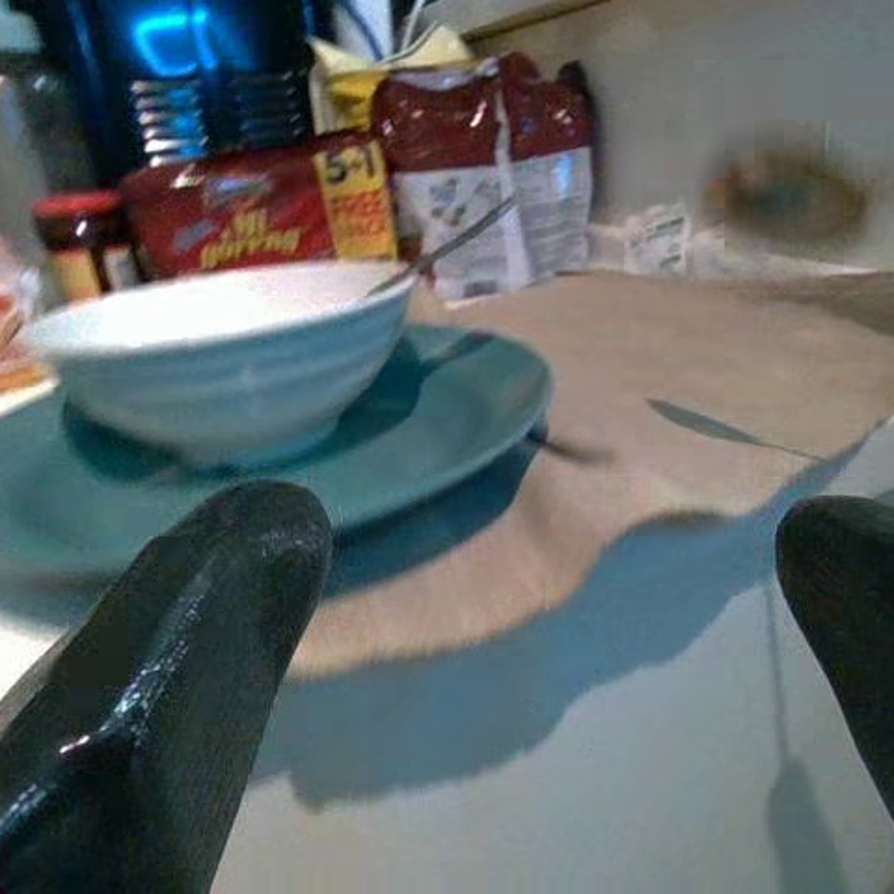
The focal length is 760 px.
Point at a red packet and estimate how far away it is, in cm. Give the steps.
Pixel: (254, 200)
Opposite edges: (129, 216), (389, 194)
Size in pixels = √((389 - 129)² + (216 - 194)²) = 261 px
Physical size ≈ 17.7 cm
Depth = focal length · physical size / size in pixels = 760 · 17.7 / 261 = 51.5 cm
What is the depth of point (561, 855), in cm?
35.7
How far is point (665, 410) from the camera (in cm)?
32.5
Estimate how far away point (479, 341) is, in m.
0.35
